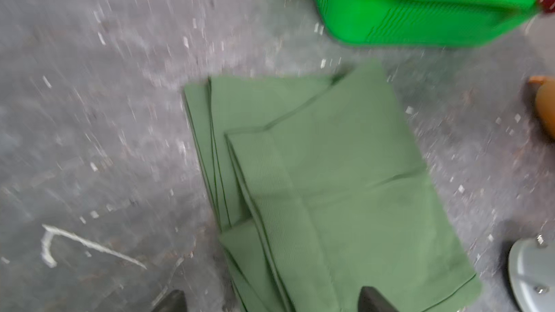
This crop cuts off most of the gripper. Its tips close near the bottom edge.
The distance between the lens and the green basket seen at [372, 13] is 23.9cm.
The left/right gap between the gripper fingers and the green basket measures 10.4cm right.
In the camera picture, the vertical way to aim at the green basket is up.
